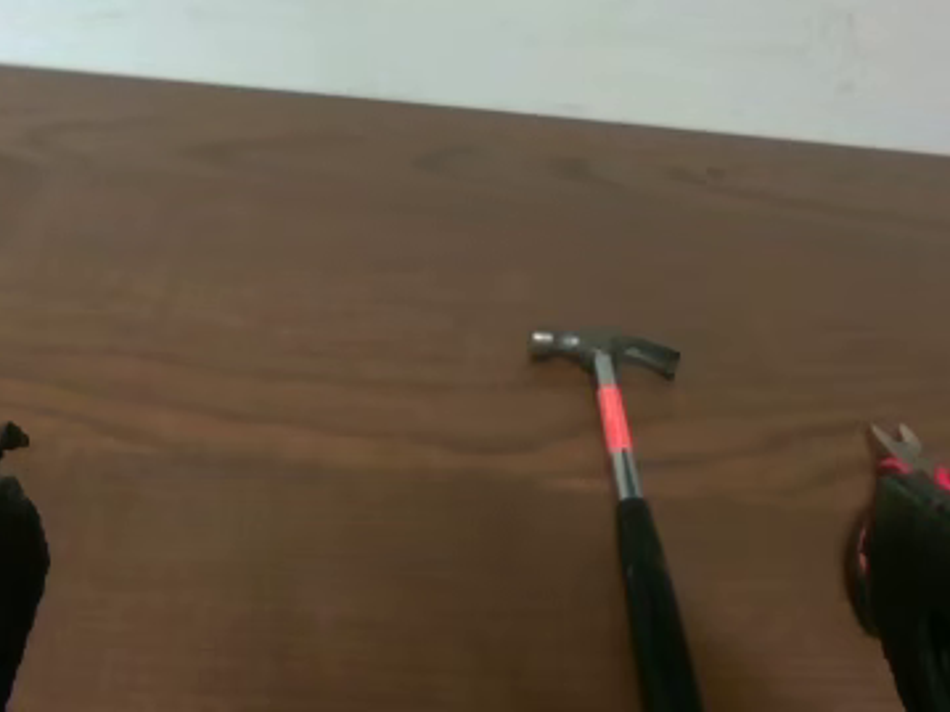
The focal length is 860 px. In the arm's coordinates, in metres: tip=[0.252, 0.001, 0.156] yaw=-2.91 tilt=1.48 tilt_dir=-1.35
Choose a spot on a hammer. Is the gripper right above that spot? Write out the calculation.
Hammer: at (596, 350)
Spot straight below the gripper: below the image
Offset right in the image ≈ 0.077 m
Offset up in the image ≈ 0.241 m
Image right, in the arm's axes = (cos(yaw), sin(yaw)) = (cos(-2.91), sin(-2.91)) = (-0.973, -0.230)
Image up, in the arm's axes = (-sin(yaw), cos(yaw)) = (0.230, -0.973)
Move = offset right × image right + offset up × image up = 0.077 × (-0.973, -0.230) + 0.241 × (0.230, -0.973) = (-0.019, -0.252) m
Target = tip + move = (0.252, 0.001) + (-0.019, -0.252) = (0.233, -0.251) m
Distance to move = √((-0.019)² + (-0.252)²) = 0.253 m
Lined up (within 0.02 m)? 0.253 ≥ 0.02, so no
